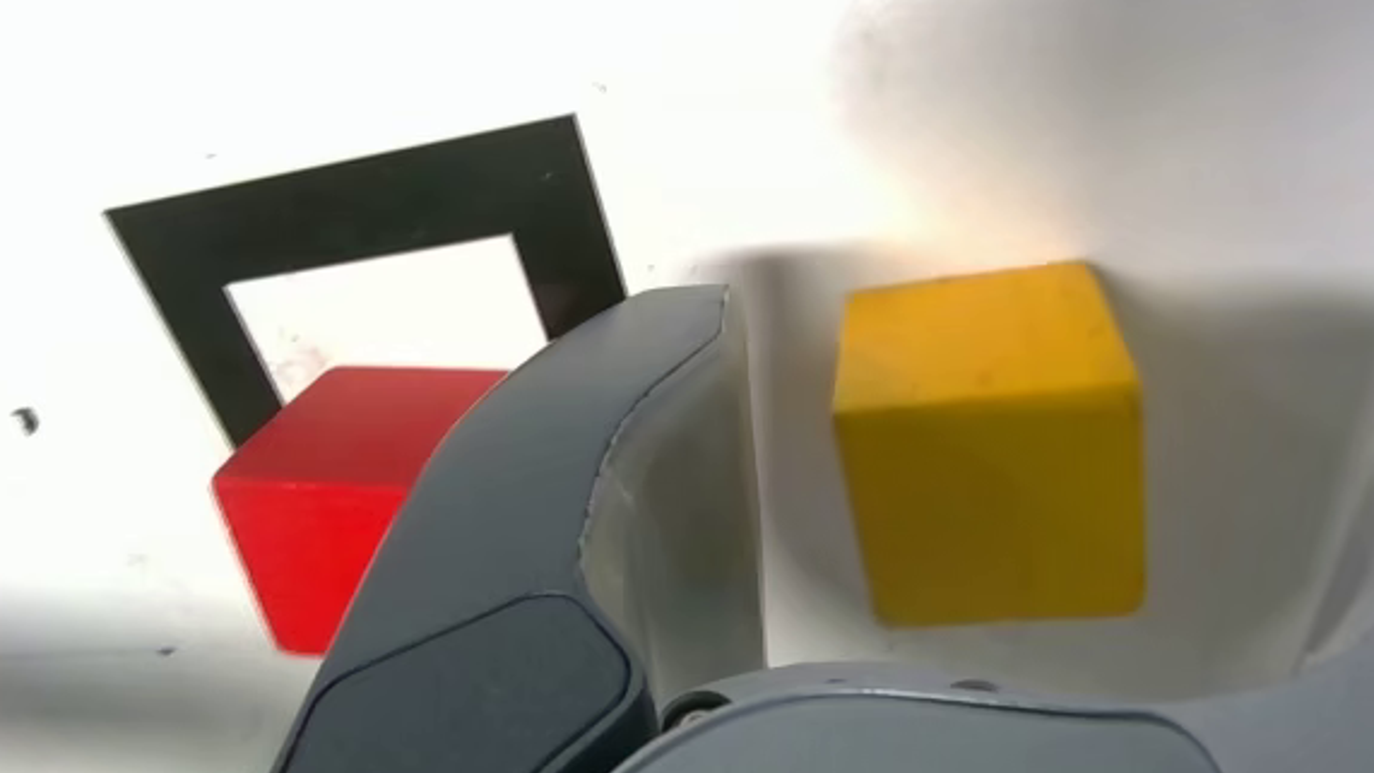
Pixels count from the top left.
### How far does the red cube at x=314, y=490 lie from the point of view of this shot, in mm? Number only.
151

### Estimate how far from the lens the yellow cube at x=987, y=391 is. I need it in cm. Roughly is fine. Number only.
12

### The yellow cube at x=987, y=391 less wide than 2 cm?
Nope

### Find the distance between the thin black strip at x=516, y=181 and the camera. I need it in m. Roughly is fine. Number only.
0.16

